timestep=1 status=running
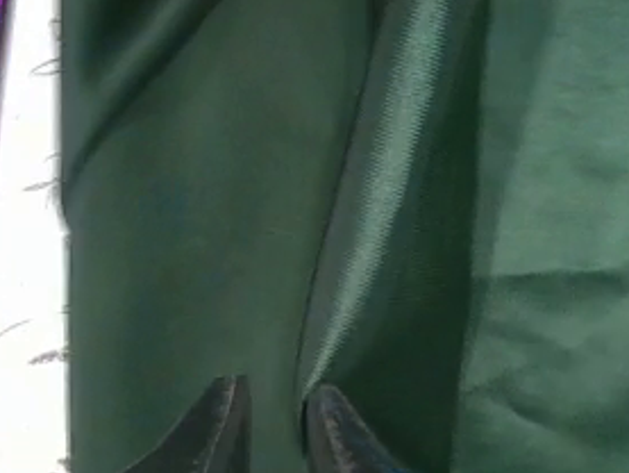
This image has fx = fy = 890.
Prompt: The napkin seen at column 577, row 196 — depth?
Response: 20.0 cm

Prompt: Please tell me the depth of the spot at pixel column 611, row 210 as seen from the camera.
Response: 19.8 cm

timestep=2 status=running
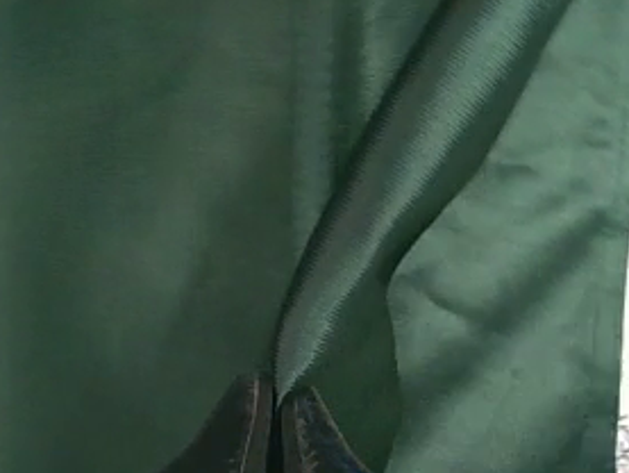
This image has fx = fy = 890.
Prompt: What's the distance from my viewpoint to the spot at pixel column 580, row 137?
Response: 20.1 cm

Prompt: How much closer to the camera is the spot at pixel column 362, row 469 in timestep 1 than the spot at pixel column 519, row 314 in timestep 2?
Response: 10.0 cm

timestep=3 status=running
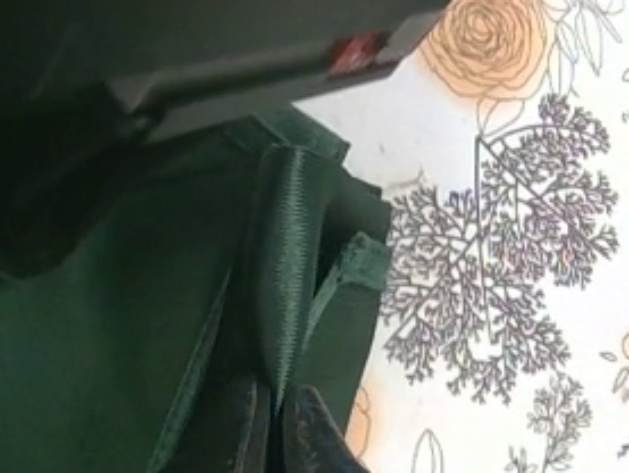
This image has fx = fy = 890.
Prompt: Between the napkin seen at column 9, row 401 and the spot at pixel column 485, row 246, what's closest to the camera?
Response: the napkin seen at column 9, row 401

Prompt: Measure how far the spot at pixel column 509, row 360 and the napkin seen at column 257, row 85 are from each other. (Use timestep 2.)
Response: 8.3 cm

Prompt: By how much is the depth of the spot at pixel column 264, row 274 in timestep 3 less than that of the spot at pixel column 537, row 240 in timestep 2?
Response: 6.3 cm

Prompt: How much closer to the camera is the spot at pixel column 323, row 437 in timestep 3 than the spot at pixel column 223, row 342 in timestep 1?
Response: 9.7 cm

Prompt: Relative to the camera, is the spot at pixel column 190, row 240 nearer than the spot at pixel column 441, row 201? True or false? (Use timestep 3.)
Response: true

